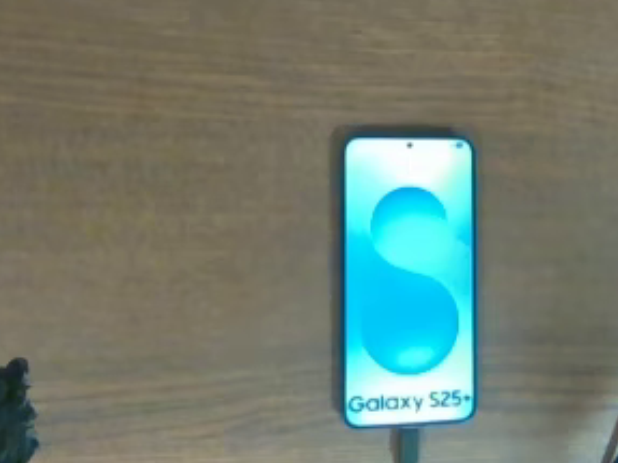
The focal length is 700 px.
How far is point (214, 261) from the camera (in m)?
0.37
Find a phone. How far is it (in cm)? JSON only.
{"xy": [408, 173], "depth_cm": 38.8}
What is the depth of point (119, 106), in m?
0.37
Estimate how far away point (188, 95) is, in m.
0.38
